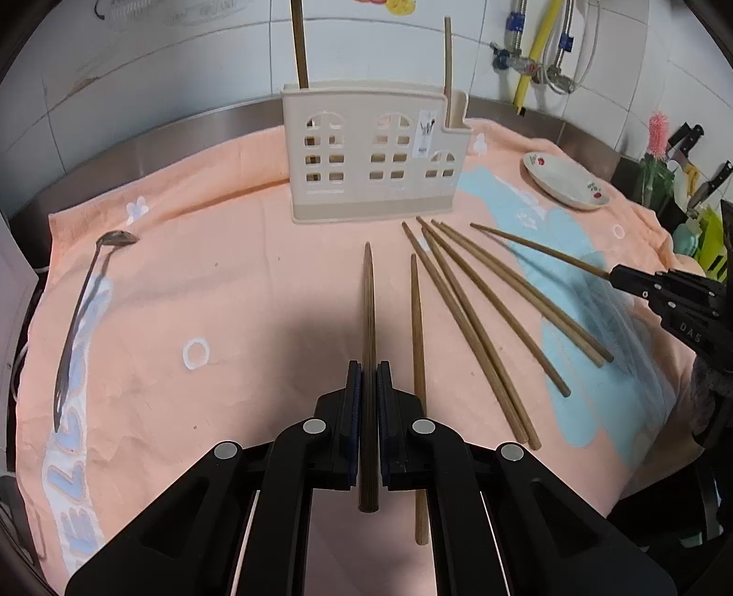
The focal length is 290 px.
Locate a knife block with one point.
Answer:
[683, 182]

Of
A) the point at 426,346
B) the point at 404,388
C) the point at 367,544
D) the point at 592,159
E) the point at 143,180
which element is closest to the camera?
the point at 367,544

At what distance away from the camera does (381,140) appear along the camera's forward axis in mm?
238

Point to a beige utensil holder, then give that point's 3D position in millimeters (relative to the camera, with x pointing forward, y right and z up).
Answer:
(371, 158), at (251, 4, 133)

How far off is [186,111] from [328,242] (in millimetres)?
269

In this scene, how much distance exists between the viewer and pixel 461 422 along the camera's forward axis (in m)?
0.17

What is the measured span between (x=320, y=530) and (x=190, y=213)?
1.156ft

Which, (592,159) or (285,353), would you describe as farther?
(592,159)

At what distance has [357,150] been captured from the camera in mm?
242

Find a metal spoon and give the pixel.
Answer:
[78, 313]

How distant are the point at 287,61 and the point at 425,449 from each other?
0.41 m

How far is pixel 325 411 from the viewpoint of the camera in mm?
88

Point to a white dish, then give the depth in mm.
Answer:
[569, 182], 432 mm

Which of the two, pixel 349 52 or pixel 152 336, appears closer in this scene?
pixel 152 336

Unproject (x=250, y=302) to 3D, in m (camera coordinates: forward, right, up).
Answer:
(0.225, -0.096, -0.004)

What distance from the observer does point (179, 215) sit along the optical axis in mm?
293

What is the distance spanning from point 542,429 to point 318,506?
165 millimetres

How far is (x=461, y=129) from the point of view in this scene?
0.25 metres

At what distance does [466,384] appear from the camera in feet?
0.63

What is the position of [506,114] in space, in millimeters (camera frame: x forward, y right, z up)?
(415, 264, 348)

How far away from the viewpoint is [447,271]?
0.26 metres
